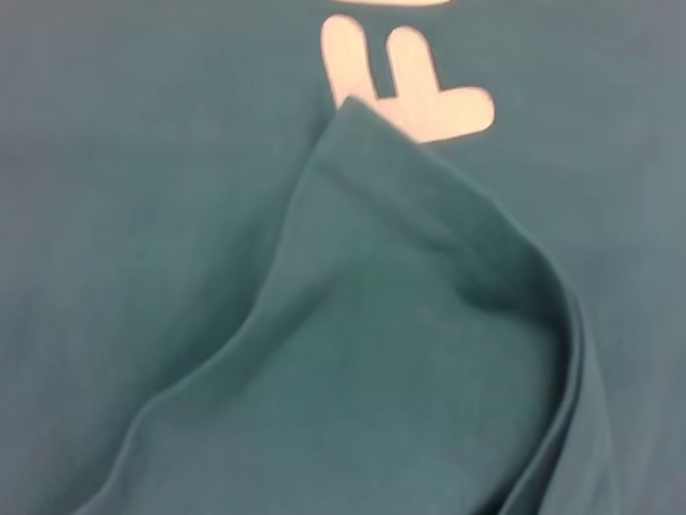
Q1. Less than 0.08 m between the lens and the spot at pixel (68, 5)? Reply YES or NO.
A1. NO

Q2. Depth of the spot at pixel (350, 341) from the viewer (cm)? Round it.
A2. 21 cm

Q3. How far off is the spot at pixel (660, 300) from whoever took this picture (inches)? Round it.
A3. 10 in

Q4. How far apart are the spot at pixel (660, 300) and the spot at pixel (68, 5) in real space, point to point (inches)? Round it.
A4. 7 in

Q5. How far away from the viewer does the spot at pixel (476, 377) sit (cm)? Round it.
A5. 22 cm

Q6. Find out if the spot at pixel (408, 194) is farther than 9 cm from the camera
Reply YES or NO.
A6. YES

